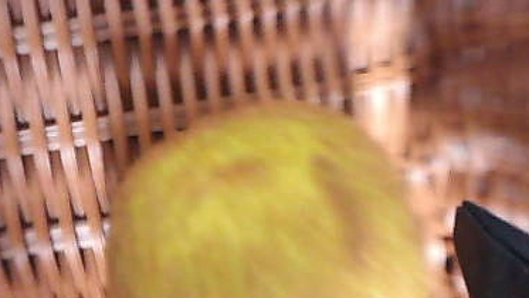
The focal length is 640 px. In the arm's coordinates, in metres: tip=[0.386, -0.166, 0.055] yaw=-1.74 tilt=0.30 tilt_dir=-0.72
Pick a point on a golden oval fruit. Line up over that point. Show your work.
Golden oval fruit: at (274, 276)
Going straight down, the gripper lands at: (224, 223)
Gap right in the image ≈ 0.002 m
Gap up in the image ≈ 0.002 m
Image right, in the arm's axes = (cos(yaw), sin(yaw)) = (cos(-1.74), sin(-1.74)) = (-0.168, -0.986)
Image up, in the arm's axes = (-sin(yaw), cos(yaw)) = (0.986, -0.168)
Move = gap right × image right + gap up × image up = 0.002 × (-0.168, -0.986) + 0.002 × (0.986, -0.168) = (0.002, -0.002) m
Target = tip + move = (0.386, -0.166) + (0.002, -0.002) = (0.388, -0.168) m
Distance to move = √(0.002² + (-0.002)²) = 0.003 m
Already lined up (within 0.02 m)? 0.003 < 0.02, so yes
